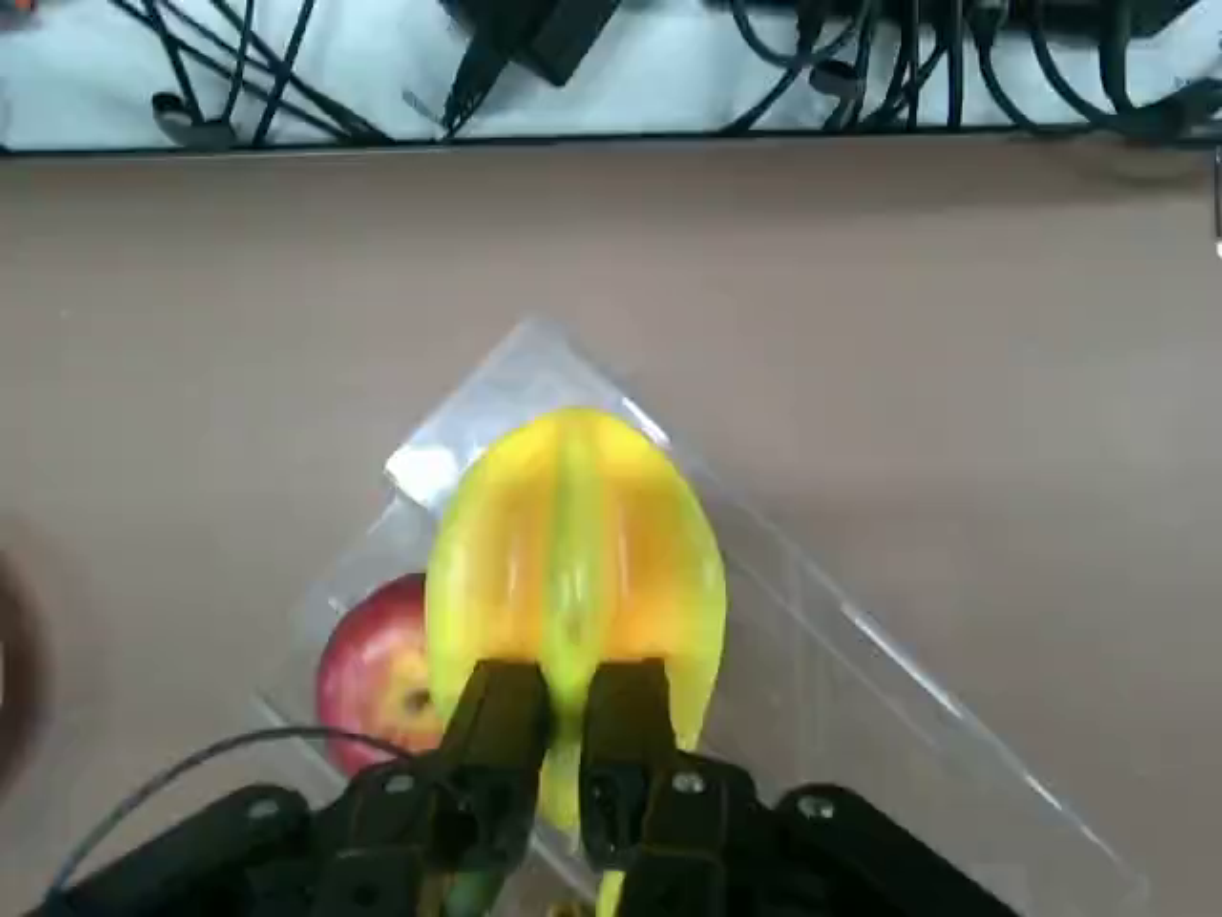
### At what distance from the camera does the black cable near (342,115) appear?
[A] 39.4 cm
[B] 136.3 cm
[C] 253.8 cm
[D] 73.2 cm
[A] 39.4 cm

